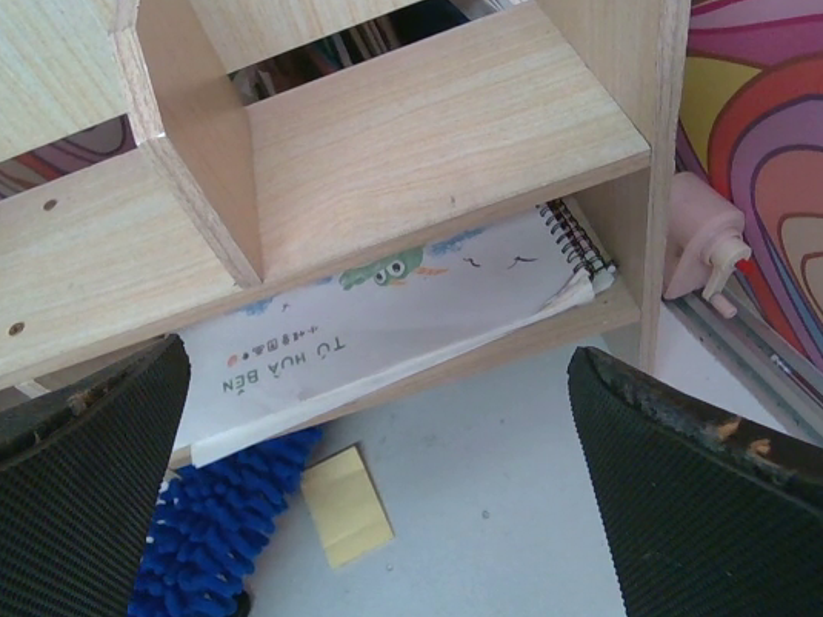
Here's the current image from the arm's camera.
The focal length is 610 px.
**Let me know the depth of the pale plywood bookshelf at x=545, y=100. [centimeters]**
I'd estimate 29.4 centimeters.

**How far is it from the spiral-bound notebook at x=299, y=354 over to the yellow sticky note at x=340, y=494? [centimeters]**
approx 14.4 centimeters

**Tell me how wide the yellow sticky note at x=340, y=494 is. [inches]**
I'd estimate 2.0 inches.

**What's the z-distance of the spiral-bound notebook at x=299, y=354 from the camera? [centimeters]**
It's about 38.7 centimeters away.

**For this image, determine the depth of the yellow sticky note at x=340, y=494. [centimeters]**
The depth is 46.8 centimeters.

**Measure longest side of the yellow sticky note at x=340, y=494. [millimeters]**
77 millimeters or so.

